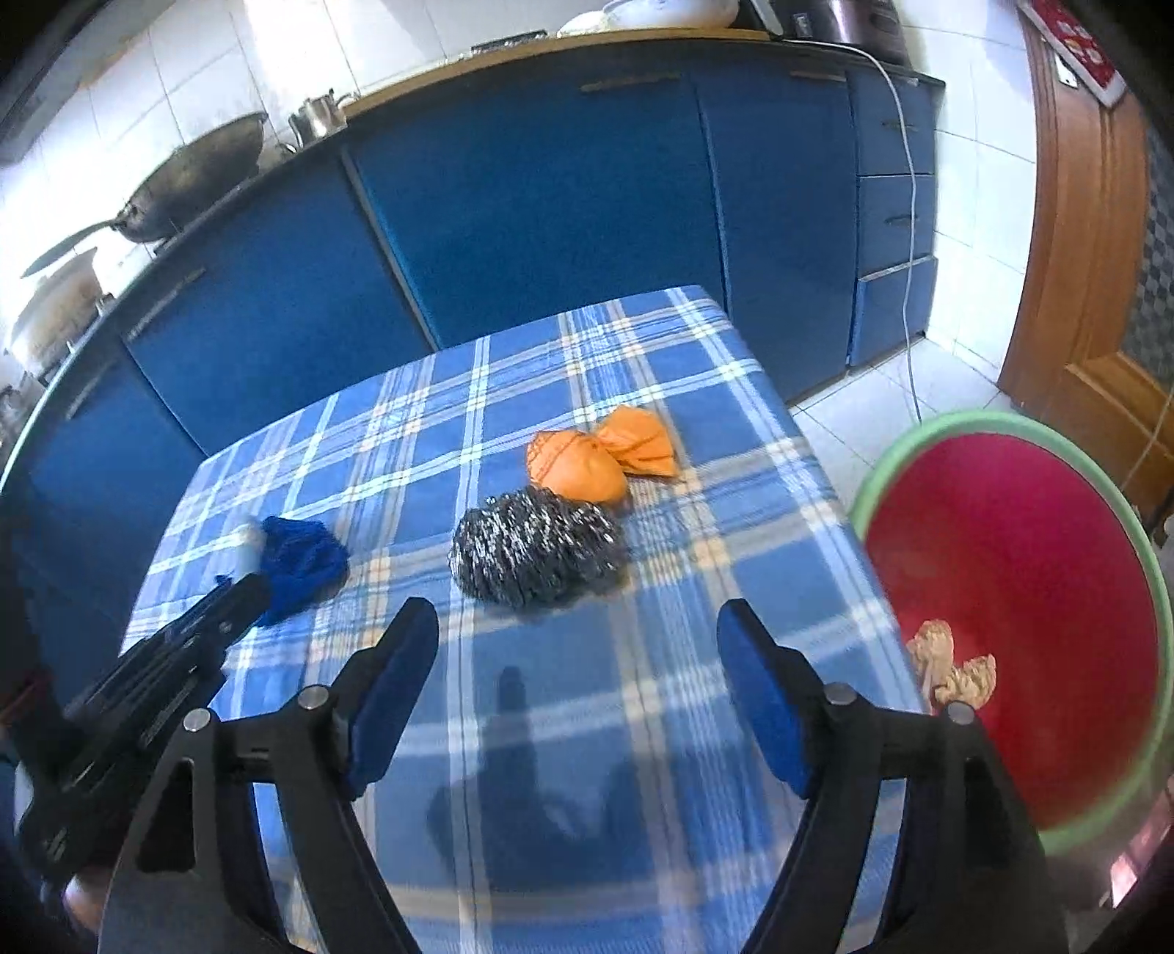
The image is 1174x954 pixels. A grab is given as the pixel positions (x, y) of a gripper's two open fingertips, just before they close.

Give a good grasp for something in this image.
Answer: [[457, 627], [637, 511]]

